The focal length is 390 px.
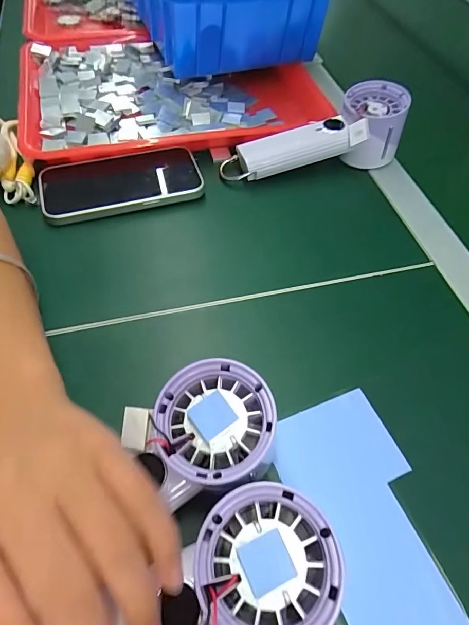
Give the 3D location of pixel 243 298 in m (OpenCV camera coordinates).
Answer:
(0.007, -0.011, 0.318)

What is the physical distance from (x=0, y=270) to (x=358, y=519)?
0.274 m

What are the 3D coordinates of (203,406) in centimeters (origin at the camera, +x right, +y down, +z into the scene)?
(-1.6, 5.0, 20.6)

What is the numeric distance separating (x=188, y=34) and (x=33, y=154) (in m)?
0.213

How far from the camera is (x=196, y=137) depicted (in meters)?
0.388

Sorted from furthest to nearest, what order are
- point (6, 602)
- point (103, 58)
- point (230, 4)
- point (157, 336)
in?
point (103, 58) → point (230, 4) → point (157, 336) → point (6, 602)

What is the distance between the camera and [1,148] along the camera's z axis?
0.351 m

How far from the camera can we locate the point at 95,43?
0.483m

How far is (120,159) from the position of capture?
389 mm

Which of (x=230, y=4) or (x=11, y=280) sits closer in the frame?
(x=11, y=280)

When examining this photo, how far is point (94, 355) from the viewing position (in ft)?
1.020

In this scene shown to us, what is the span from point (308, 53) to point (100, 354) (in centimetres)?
43.7

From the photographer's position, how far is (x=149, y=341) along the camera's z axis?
0.317 m

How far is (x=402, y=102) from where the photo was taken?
1.286 feet

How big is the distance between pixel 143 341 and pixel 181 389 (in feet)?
0.370

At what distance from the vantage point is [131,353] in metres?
0.320

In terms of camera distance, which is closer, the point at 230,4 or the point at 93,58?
the point at 230,4

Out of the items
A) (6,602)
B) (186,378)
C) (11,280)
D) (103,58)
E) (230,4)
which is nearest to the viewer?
(6,602)

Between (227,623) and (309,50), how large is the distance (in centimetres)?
55.8

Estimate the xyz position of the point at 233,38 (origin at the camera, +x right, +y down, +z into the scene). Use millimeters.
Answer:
(-1, -299, 425)

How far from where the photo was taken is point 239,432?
0.201 metres

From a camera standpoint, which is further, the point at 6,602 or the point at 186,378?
the point at 186,378

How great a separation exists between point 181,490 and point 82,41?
1.755 feet
